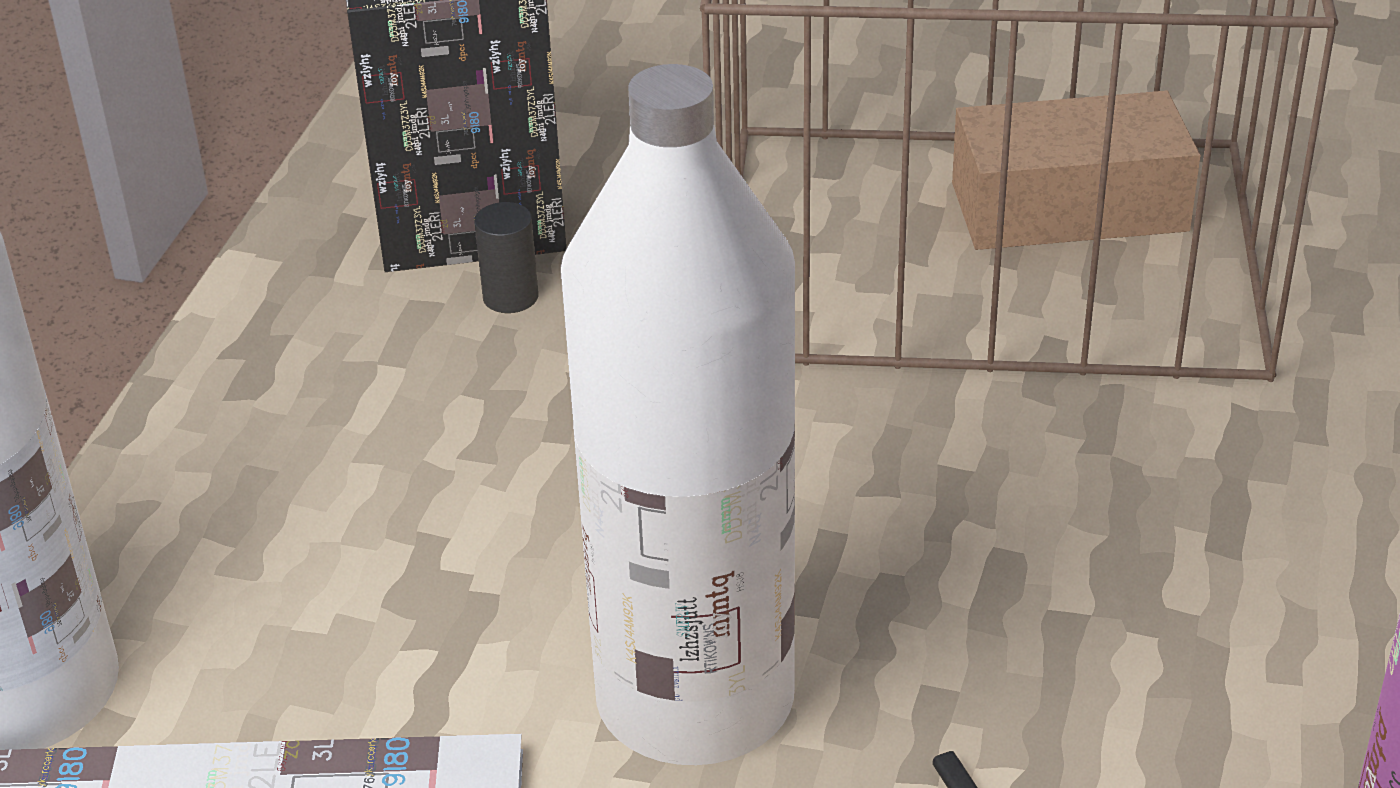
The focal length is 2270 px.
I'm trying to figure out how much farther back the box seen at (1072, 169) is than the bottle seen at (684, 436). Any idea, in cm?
approximately 36.9 centimetres
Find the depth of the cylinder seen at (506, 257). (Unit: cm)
approximately 119.0 centimetres
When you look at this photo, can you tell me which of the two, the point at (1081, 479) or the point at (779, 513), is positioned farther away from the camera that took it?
the point at (1081, 479)
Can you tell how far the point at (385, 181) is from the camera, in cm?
approximately 120.7 centimetres
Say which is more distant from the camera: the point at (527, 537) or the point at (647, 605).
the point at (527, 537)
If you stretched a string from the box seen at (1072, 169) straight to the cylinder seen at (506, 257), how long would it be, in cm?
approximately 30.7 centimetres
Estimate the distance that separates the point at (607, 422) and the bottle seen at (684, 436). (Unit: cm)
approximately 3.1 centimetres
